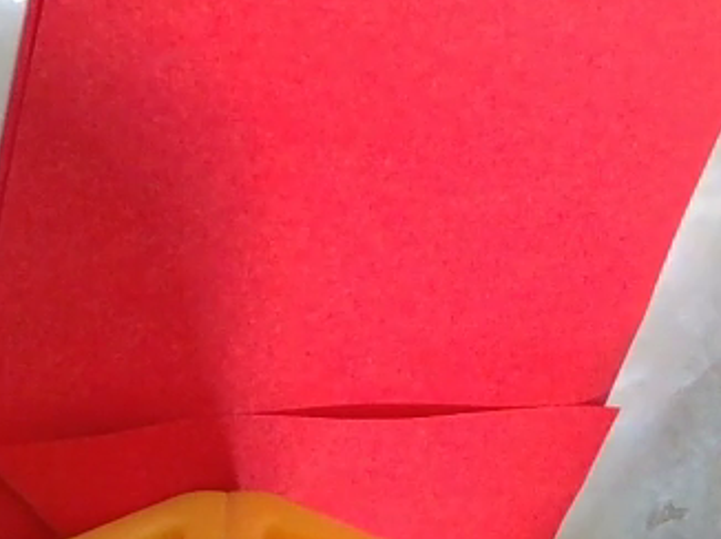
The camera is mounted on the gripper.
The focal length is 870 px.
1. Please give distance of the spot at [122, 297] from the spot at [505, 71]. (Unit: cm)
~4.9 centimeters
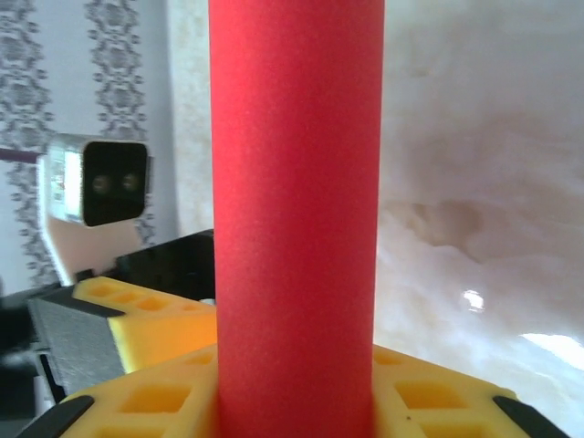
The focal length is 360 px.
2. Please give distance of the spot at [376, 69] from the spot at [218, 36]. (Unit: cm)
~2.7 centimeters
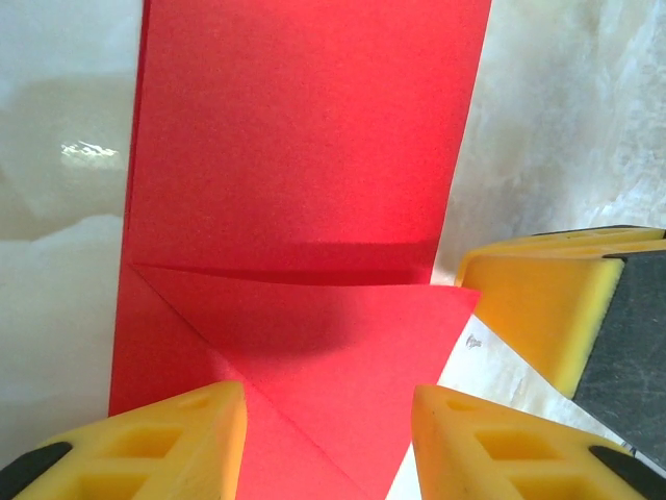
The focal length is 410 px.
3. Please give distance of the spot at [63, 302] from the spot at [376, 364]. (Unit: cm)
~9.1 centimeters
